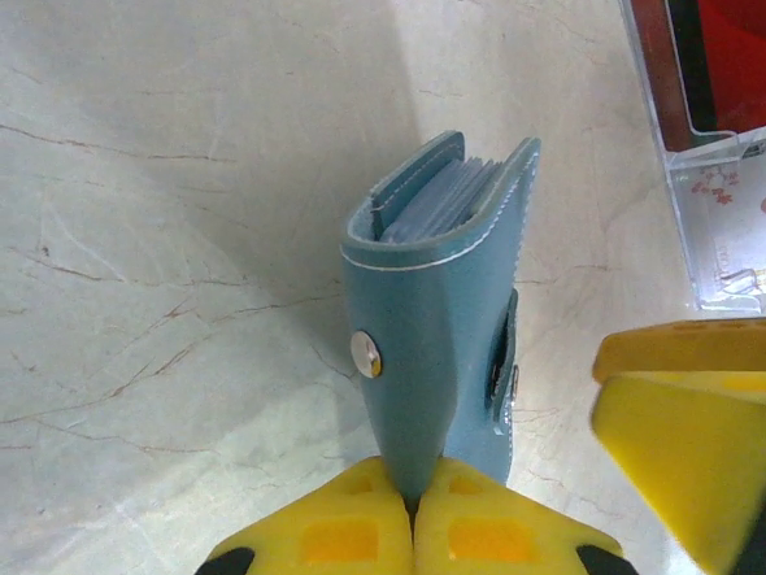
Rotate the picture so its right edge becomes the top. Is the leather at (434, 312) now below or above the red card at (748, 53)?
below

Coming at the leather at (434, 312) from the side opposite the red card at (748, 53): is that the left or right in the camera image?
left

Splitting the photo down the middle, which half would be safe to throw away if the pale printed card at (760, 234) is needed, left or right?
left

